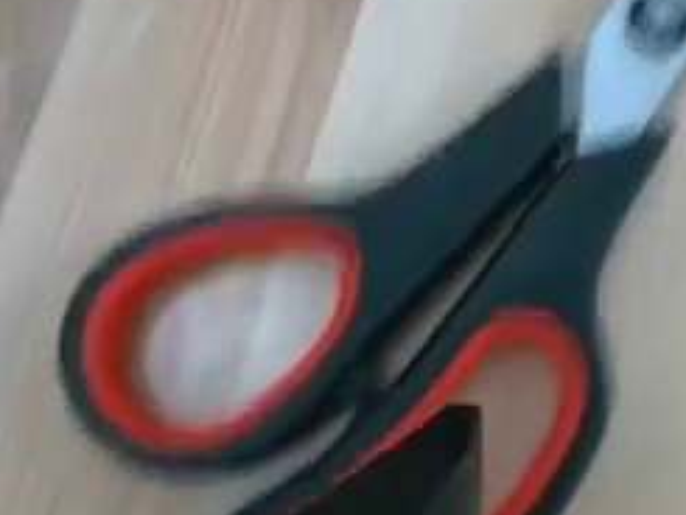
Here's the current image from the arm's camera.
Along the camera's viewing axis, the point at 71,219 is 152 millimeters out.
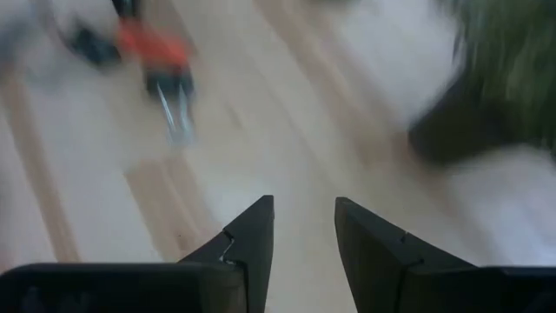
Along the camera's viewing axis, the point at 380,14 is 378 millimeters out.
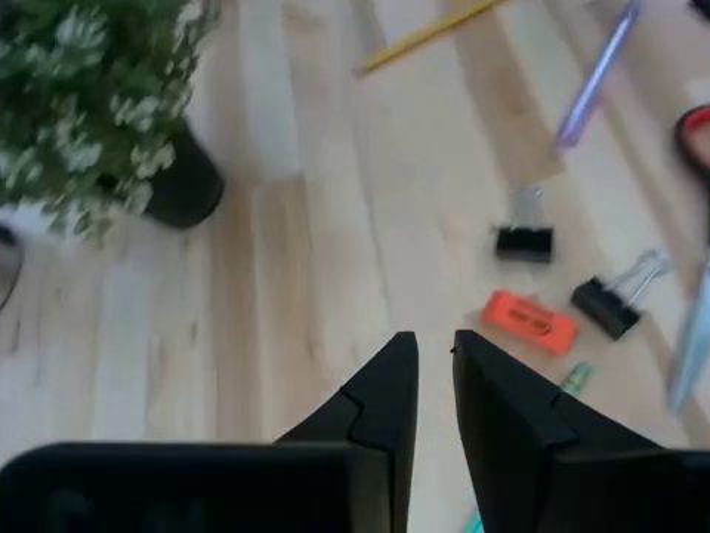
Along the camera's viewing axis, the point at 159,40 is 252 millimeters out.
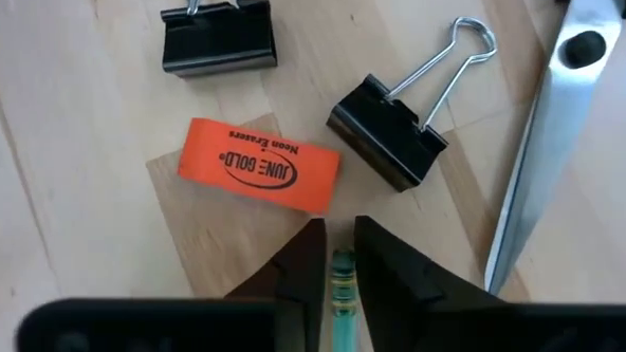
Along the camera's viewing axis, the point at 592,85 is 91 millimeters out.
